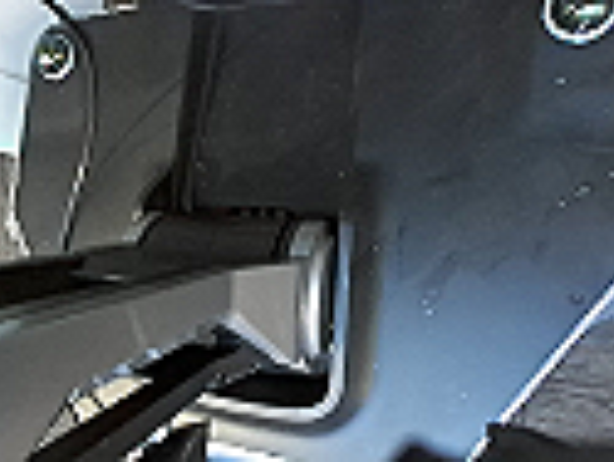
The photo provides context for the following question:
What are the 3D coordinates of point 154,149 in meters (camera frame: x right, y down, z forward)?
(-0.169, -0.090, 0.465)

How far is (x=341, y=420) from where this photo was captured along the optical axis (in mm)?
391

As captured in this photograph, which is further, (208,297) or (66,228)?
(66,228)

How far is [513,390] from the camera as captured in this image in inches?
14.19

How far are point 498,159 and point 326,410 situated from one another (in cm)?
26.2

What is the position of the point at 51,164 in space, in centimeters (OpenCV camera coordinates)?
(-31.0, -8.1, 50.0)

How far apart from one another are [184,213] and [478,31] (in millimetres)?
309

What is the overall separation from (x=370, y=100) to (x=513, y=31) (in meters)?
0.13

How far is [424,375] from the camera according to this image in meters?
0.38

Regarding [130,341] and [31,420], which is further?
[130,341]

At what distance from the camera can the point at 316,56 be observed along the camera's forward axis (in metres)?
0.47

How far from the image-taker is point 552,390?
0.62 metres

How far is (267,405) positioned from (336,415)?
63 millimetres

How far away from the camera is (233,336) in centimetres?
26.9

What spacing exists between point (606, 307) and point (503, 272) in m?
0.08

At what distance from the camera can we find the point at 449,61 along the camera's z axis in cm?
39.3

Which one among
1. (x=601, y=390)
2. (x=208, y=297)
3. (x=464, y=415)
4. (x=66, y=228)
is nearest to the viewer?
(x=208, y=297)

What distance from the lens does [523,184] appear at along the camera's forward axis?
37.0 centimetres

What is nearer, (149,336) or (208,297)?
(149,336)

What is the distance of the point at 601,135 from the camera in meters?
0.36

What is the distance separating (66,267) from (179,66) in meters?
0.30

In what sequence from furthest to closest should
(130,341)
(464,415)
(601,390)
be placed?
(601,390) > (464,415) > (130,341)

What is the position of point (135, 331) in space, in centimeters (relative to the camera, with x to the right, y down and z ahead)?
(-6.8, 4.0, 16.5)
